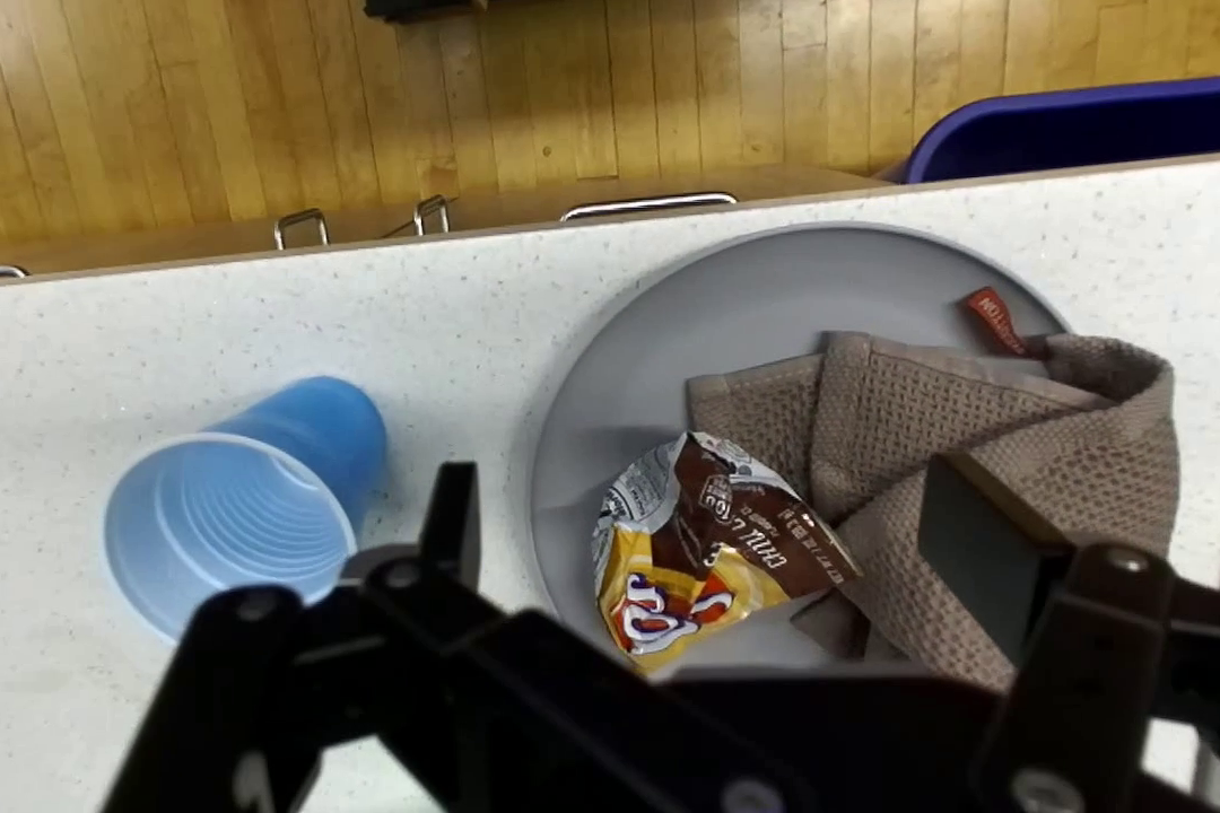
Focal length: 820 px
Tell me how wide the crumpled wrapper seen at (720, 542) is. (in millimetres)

96 millimetres

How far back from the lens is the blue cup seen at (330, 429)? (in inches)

13.0 inches

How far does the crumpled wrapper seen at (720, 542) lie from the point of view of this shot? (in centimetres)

35.4 centimetres

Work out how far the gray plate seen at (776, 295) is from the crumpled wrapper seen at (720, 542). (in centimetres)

11.1 centimetres

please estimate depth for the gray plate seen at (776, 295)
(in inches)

14.2 inches

